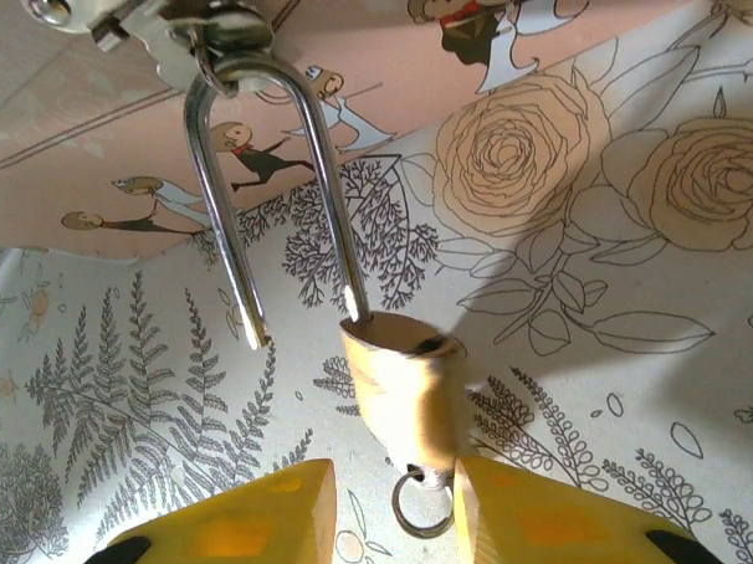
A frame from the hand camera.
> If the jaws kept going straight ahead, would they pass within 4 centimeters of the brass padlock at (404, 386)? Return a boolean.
True
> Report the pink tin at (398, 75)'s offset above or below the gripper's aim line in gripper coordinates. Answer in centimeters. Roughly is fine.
It's 7 centimeters up.
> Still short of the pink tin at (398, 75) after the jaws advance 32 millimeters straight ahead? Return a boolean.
True
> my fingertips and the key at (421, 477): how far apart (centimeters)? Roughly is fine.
Close to 2 centimeters.
